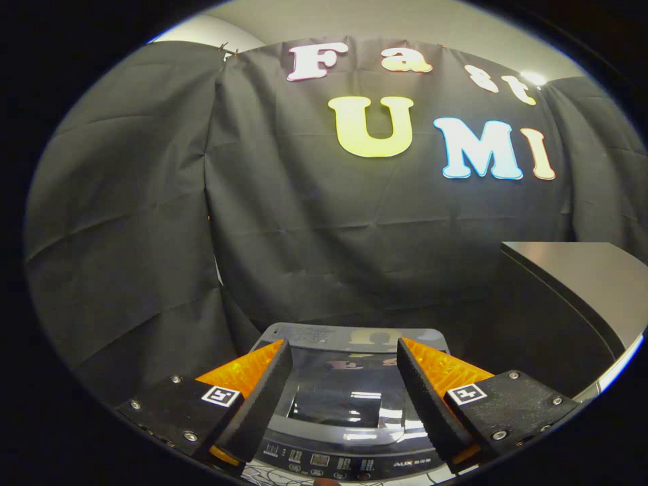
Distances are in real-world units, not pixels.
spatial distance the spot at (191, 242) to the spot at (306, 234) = 15.7in
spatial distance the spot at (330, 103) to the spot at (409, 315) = 39.8in
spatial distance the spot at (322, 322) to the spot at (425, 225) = 23.0in
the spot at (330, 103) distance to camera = 26.9in
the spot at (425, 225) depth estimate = 29.1in
